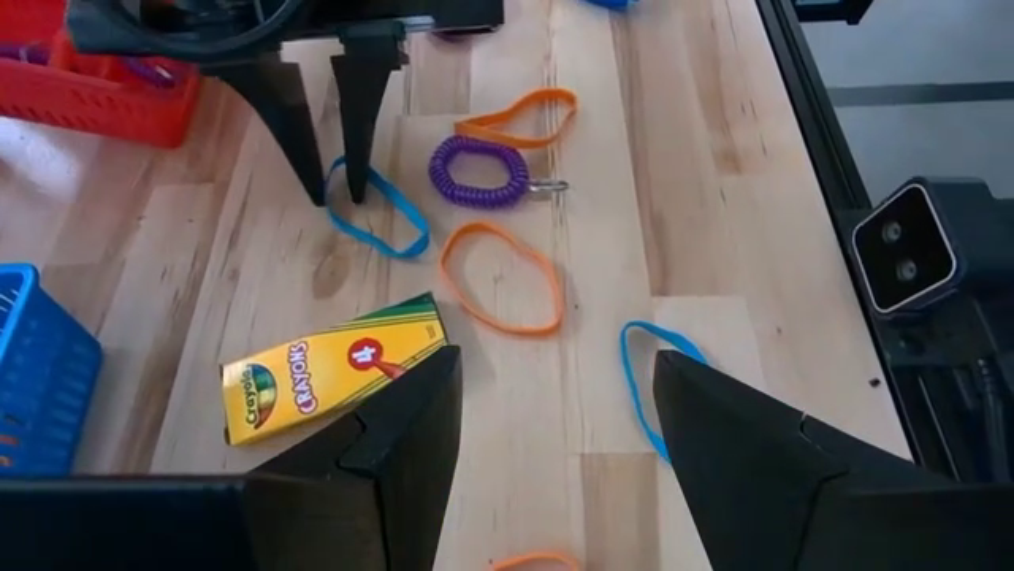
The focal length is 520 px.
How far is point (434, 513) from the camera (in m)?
0.084
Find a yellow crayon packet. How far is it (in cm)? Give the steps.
Pixel: (314, 375)
Endpoints: (226, 408), (444, 331)
Span in pixels = √((444 - 226)² + (408 - 331)²) = 231 px
Physical span ≈ 9.6 cm
Distance = focal length · physical span / span in pixels = 520 · 9.6 / 231 = 21.6 cm
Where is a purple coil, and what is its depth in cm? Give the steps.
Pixel: (472, 197)
Endpoints: (429, 163), (528, 185)
Span in pixels = √((528 - 429)² + (185 - 163)²) = 101 px
Physical span ≈ 5.4 cm
Distance = focal length · physical span / span in pixels = 520 · 5.4 / 101 = 27.8 cm
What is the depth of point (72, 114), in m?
0.264
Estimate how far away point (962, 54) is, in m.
1.474
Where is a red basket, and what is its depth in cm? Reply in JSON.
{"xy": [83, 94], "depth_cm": 24.8}
